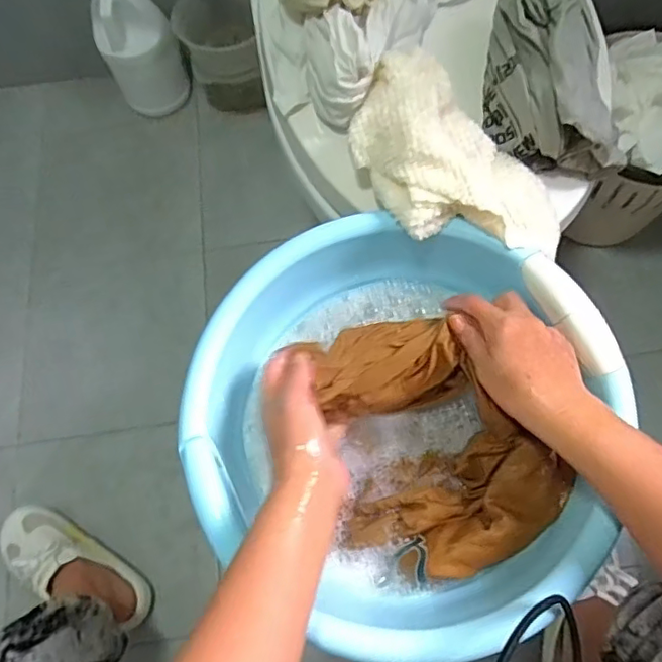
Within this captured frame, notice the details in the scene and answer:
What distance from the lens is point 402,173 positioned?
475 mm

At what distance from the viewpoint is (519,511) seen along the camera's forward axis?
442 millimetres

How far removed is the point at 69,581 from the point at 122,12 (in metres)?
0.87

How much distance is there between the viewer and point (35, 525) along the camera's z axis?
83.1 cm

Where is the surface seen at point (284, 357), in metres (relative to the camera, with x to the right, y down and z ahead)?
(-0.038, 0.022, 0.475)

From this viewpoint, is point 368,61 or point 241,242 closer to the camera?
point 368,61

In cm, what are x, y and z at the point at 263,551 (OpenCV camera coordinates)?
(-4.1, 13.5, 35.8)

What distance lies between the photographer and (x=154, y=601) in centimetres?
83.4

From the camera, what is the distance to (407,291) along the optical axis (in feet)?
1.84

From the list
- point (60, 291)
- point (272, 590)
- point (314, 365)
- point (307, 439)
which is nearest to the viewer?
point (272, 590)

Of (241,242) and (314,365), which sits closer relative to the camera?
(314,365)

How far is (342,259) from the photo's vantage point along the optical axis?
0.56 m

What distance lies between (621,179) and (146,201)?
801 millimetres

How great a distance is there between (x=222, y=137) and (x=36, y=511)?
27.51 inches

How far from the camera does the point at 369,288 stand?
56.5 cm

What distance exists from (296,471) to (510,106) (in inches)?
14.37

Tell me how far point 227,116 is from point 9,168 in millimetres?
427

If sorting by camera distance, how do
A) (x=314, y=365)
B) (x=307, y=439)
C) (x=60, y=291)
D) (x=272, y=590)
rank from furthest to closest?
(x=60, y=291) > (x=314, y=365) > (x=307, y=439) > (x=272, y=590)

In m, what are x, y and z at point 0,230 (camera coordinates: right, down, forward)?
(-0.593, -0.182, 1.056)

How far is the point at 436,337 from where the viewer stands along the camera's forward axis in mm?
469

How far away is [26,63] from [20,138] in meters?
0.15

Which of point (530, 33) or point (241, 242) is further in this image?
point (241, 242)

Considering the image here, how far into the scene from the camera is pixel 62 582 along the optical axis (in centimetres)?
75.1
